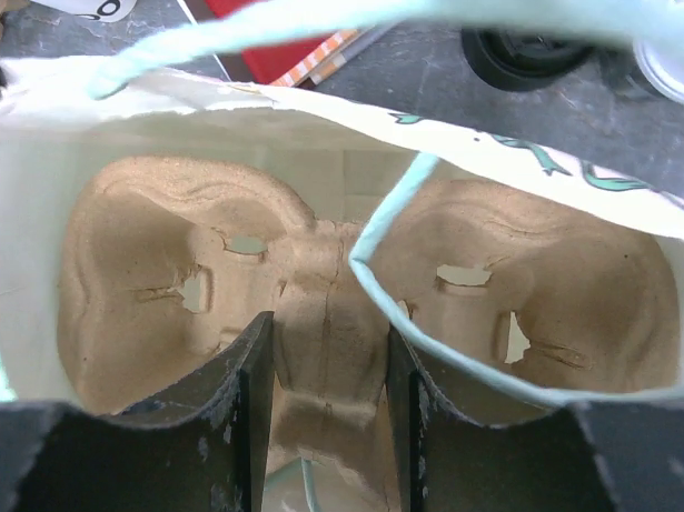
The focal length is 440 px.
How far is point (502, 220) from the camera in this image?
0.435 ft

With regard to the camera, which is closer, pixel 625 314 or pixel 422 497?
pixel 422 497

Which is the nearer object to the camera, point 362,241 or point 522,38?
point 362,241

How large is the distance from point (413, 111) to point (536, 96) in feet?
0.294

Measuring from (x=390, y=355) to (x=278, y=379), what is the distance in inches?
1.51

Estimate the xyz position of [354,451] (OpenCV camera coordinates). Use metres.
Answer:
(0.004, 0.060, 0.132)

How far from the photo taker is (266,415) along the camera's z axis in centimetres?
11.0

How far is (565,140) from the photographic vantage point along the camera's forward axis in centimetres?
32.2

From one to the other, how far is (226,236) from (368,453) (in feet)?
0.327

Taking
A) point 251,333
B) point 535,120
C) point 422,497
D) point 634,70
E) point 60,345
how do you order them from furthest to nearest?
point 535,120 → point 634,70 → point 60,345 → point 251,333 → point 422,497

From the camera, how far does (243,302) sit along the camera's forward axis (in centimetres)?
18.4

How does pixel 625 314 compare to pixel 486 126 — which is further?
pixel 486 126

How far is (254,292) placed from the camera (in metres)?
0.182

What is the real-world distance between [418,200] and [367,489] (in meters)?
0.091

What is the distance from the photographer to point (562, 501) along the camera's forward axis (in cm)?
3.7

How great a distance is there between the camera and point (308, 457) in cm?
13.6

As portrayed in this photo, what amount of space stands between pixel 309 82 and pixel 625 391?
0.291m

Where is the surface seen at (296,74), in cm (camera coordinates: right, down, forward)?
(-3.5, -13.9, 33.3)

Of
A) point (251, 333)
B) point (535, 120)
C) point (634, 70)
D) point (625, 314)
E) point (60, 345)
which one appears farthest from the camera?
point (535, 120)

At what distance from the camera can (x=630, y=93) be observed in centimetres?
30.5

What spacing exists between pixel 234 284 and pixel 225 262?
1.0cm

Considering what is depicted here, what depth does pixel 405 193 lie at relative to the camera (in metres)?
0.129

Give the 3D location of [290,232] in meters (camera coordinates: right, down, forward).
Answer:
(-0.016, -0.007, 0.134)
